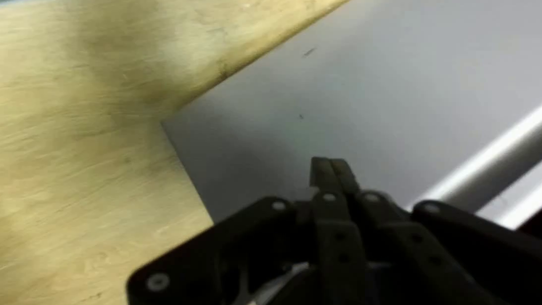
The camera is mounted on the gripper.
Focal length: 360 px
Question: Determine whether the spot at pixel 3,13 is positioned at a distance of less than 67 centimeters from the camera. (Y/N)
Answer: Y

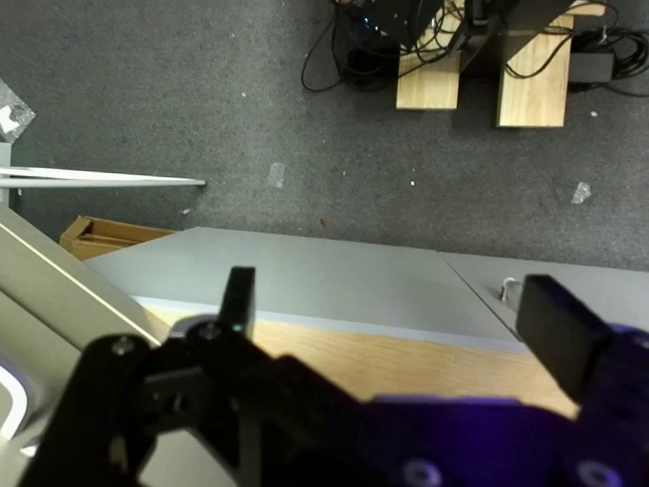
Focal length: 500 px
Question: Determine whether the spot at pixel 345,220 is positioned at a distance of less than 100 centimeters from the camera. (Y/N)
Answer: N

